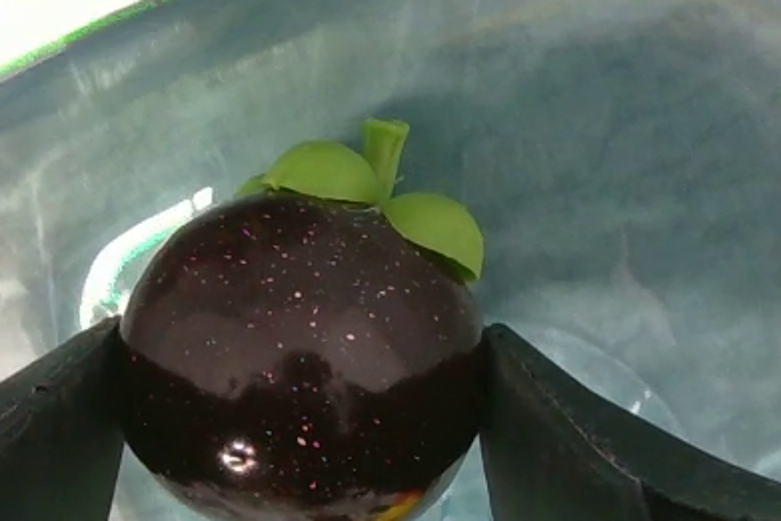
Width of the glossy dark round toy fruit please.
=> 67 millimetres
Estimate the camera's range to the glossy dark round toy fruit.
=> 117 millimetres
